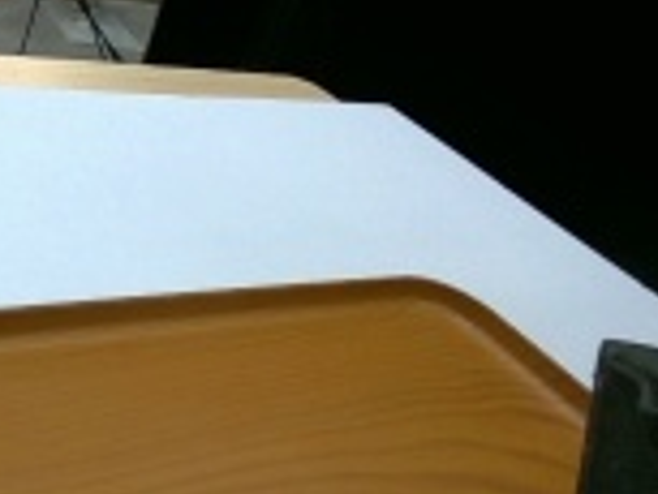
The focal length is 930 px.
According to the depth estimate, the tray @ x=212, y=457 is 32.1 centimeters from the camera.
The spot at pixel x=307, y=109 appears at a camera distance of 69.6 centimeters.
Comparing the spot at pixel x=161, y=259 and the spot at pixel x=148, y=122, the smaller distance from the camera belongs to the spot at pixel x=161, y=259.
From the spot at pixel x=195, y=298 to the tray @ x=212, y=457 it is 9.0 centimeters.
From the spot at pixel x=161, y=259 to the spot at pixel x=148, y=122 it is 16.4 centimeters.
